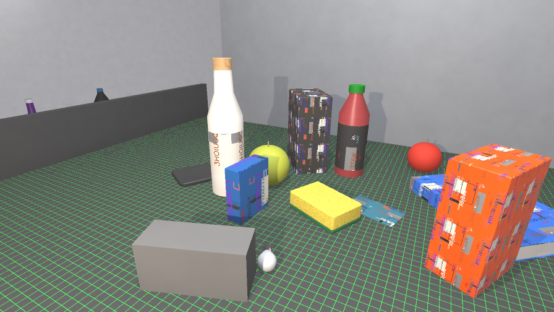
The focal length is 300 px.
What depth does the camera see the box at (309, 130) at?
0.60 meters.
How far apart, point to point, are the box at (309, 130) and the bottle at (352, 134)?
0.08 meters.
Estimate the real-world distance between the surface at (244, 105) and the surface at (396, 240).
0.85 meters.
Where along the depth axis is the surface at (244, 105), counting from the camera?
1.16 meters.
the bottle at (352, 134) further than 0.2 meters from cam
Return a boolean.
True
Where along the depth axis is the surface at (147, 246), counting from the camera?
0.31 meters.
Estimate the camera's range to the surface at (396, 240).
0.42 meters.
Compute the depth of the surface at (4, 206) in camera coordinates.
0.50 meters.
